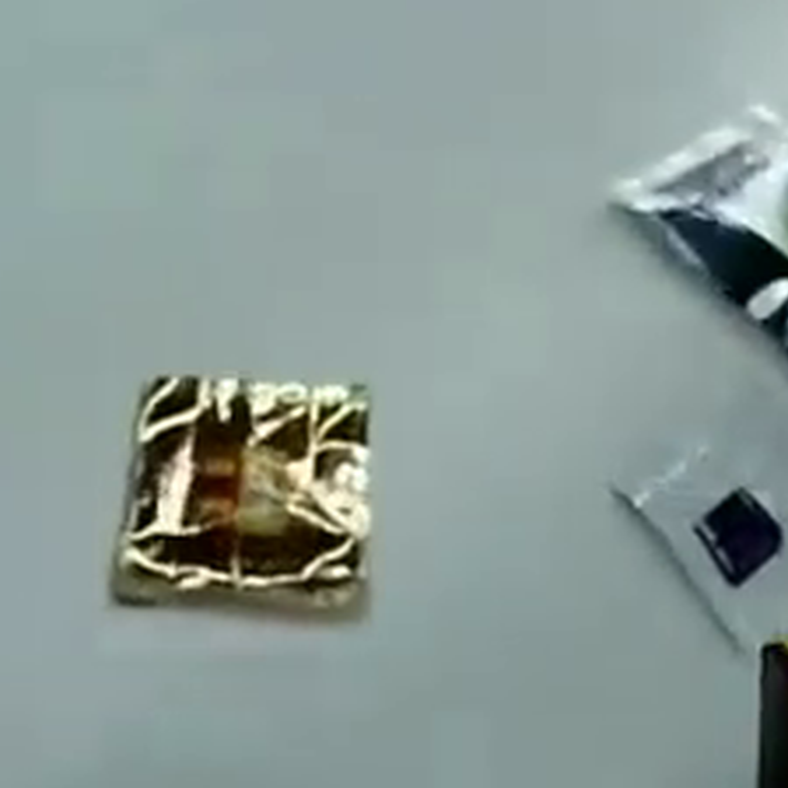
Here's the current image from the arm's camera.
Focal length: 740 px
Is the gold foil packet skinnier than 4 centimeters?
No.
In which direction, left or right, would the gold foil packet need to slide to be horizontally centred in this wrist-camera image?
Right.
